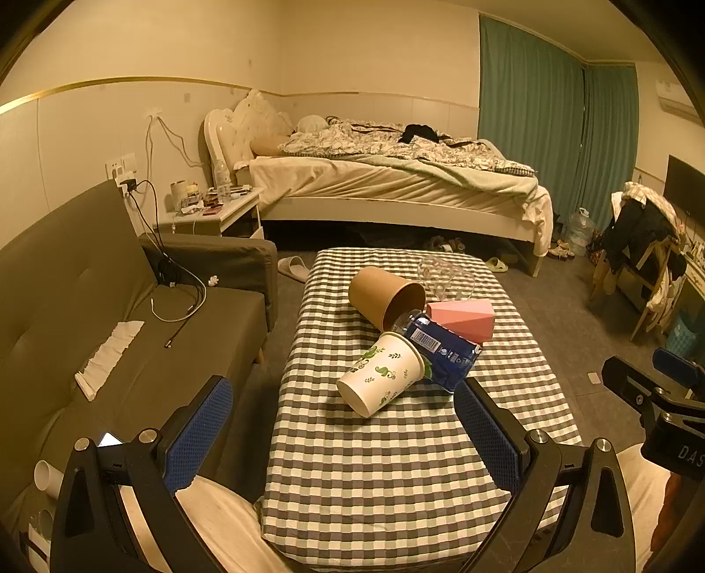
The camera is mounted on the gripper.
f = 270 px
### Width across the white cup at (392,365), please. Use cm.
I'd say 5.8 centimeters.

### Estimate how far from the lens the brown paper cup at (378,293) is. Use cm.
Estimated at 35.8 centimeters.

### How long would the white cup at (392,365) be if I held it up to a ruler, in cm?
9.3 centimeters.

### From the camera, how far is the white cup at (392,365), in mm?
274 millimeters from the camera.

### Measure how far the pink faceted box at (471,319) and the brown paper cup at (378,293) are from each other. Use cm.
13.6 centimeters

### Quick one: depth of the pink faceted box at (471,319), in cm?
It's 34.5 centimeters away.

